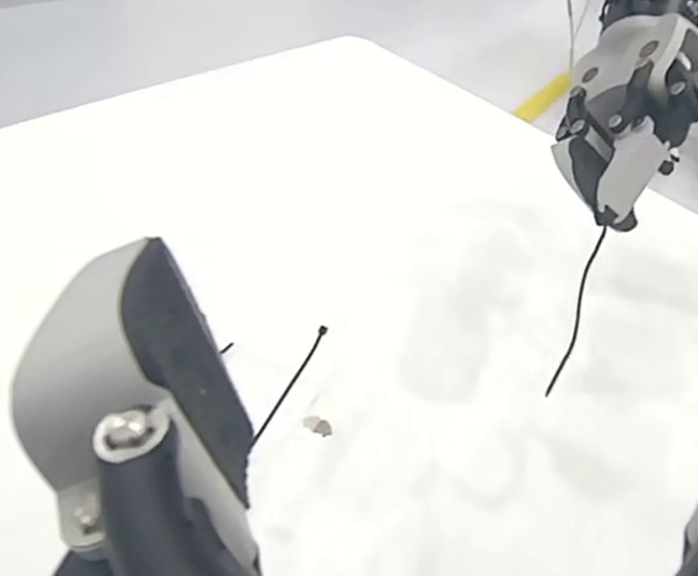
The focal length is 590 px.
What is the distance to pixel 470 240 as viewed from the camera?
1.772ft

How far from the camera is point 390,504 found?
0.332m

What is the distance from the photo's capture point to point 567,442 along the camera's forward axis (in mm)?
387

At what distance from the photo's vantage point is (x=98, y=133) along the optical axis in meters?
0.521

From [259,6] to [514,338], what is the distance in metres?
2.377

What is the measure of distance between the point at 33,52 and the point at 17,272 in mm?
1695

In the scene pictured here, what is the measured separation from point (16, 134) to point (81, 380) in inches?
18.71

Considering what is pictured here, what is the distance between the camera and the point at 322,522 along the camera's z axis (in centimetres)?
31.7

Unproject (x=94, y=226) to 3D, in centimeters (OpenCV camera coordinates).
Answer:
(-17.5, -4.3, 44.0)

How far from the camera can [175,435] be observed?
3.58 inches

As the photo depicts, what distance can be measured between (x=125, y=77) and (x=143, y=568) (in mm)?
1949

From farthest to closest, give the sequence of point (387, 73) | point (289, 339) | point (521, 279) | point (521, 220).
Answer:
point (387, 73) → point (521, 220) → point (521, 279) → point (289, 339)

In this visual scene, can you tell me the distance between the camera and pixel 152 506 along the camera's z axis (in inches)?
3.25

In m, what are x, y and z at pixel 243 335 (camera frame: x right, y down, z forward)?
(-0.066, 0.031, 0.399)

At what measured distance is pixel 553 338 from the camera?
0.466m

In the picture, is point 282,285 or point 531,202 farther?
point 531,202

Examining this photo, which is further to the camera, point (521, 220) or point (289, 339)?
point (521, 220)

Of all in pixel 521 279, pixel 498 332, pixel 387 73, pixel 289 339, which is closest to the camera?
pixel 289 339

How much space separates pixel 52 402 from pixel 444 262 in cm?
43.3

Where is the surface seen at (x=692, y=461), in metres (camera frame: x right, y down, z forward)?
(0.246, 0.128, 0.394)

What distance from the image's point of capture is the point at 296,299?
434 millimetres

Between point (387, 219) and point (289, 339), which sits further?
point (387, 219)

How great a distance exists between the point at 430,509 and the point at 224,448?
0.847 feet
